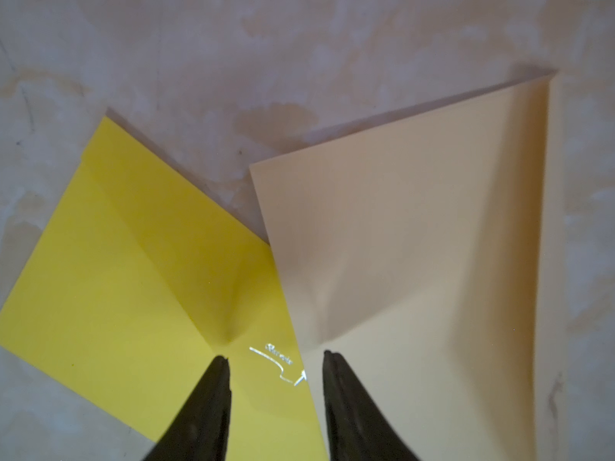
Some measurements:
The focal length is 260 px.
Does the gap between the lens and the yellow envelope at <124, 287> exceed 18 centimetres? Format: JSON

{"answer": false}

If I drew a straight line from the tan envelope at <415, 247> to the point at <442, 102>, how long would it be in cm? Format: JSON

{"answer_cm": 5.1}

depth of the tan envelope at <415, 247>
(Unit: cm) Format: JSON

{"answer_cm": 11.0}

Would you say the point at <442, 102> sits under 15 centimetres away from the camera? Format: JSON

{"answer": true}

